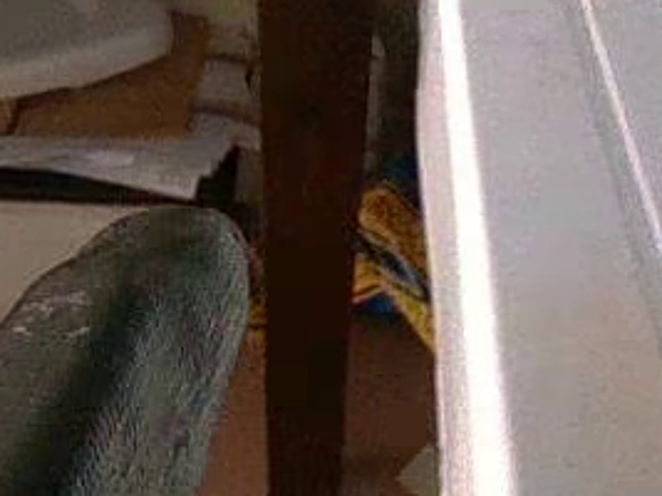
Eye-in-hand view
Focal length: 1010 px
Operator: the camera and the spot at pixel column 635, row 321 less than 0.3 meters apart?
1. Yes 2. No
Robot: 1. Yes
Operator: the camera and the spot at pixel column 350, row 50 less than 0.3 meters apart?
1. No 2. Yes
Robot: 1. No
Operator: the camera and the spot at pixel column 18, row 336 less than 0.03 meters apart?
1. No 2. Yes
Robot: 1. No
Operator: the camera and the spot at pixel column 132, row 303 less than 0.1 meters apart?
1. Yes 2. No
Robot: 1. Yes
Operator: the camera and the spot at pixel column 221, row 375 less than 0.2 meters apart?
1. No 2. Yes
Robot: 2. Yes
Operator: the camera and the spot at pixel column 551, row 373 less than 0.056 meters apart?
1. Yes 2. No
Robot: 2. No
